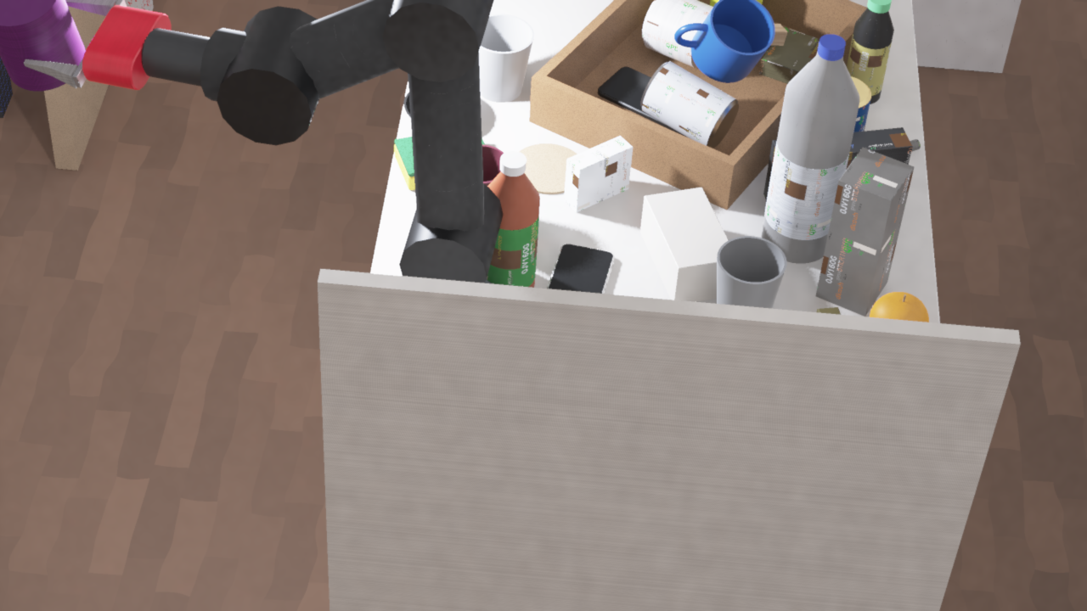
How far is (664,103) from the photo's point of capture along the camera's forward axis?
268.0cm

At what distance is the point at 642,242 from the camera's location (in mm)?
2587

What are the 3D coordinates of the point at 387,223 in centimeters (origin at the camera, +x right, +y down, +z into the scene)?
(-19.5, -10.2, 258.8)

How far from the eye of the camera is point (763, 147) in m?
2.66

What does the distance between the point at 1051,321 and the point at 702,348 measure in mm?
1822

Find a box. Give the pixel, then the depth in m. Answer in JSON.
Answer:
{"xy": [598, 174], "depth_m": 2.598}

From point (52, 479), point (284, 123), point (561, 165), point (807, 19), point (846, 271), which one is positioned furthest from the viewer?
point (52, 479)

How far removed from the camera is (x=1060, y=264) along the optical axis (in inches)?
153.40

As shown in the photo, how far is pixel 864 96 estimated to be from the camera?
2.62 metres

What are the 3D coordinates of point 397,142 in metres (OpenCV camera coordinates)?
(-0.188, -0.210, 2.655)

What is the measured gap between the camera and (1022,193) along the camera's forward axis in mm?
4037

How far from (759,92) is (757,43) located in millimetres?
81

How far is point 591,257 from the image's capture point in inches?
100.42

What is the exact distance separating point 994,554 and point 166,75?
177.5 centimetres

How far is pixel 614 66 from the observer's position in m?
2.83

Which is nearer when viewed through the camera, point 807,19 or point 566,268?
point 566,268

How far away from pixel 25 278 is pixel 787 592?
6.041 feet

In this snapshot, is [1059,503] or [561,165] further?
[1059,503]
